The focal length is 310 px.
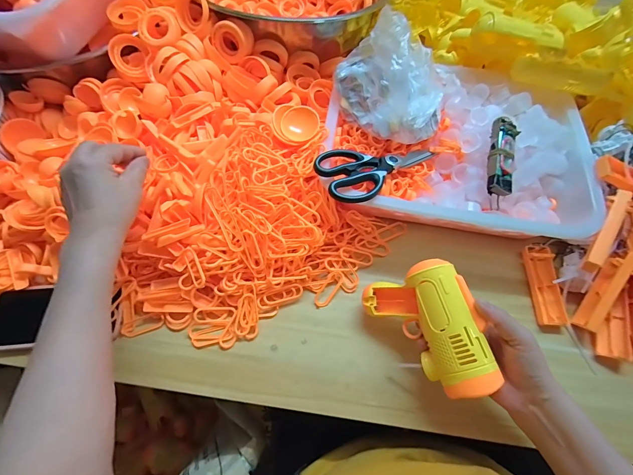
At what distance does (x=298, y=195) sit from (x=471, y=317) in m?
0.25

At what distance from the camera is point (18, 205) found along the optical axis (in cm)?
41.6

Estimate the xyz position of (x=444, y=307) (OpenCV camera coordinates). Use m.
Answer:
(0.132, 0.072, 0.322)

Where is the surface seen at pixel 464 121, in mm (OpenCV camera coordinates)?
(225, -176, 472)

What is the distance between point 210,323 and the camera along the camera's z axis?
1.356 feet

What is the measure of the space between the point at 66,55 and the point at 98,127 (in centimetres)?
15.4

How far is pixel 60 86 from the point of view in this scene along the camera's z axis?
0.50 m

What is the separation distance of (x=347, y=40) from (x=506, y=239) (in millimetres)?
447

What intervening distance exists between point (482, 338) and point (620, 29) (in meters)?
0.50

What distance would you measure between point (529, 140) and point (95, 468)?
0.61 meters

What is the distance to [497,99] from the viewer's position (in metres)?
0.49

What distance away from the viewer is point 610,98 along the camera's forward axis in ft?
1.62

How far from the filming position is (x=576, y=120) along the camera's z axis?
17.88 inches

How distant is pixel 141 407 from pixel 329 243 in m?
0.60

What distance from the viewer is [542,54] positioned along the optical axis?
437 millimetres

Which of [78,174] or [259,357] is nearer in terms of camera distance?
[78,174]

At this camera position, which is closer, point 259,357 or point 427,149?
point 259,357

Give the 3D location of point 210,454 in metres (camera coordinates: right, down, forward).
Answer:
(-0.154, 0.316, 0.459)

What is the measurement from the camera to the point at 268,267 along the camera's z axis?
42.0cm

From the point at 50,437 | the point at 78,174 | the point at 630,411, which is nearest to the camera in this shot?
the point at 50,437

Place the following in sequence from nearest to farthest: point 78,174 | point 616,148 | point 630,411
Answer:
point 78,174 → point 630,411 → point 616,148

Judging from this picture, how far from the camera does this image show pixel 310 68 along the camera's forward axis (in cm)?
52.6

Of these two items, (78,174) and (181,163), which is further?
(181,163)
